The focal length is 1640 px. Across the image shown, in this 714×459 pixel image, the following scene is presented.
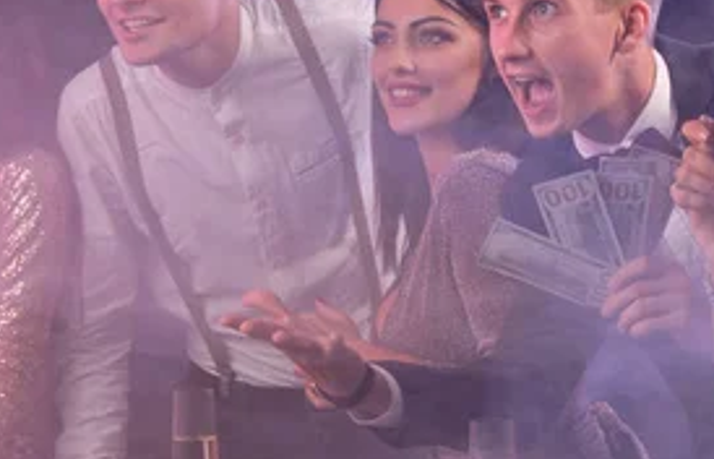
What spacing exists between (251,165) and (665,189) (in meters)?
0.94

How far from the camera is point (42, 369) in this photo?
3.64m

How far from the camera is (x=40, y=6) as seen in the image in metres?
3.68

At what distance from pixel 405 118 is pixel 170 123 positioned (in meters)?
0.55

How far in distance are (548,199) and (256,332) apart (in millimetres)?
618

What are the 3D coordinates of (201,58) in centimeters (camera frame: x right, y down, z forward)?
(-33, -36, 351)

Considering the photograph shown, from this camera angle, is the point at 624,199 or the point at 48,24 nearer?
the point at 624,199

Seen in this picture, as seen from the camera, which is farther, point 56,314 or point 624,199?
point 56,314

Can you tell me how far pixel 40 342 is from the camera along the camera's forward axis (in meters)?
3.63

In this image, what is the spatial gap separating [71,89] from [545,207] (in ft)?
3.80

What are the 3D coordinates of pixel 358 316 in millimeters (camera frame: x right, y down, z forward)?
(3, 181, 3386)

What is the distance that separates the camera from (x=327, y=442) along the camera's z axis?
11.1 feet

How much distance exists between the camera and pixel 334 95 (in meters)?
3.42

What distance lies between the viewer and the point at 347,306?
3.40 m

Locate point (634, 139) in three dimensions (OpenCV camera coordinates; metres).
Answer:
(0.51, -0.17, 3.02)

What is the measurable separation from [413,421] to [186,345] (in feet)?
1.86

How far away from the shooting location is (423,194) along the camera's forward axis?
3.30 m

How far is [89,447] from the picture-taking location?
3617 mm

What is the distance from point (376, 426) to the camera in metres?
3.32

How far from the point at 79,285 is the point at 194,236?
30cm
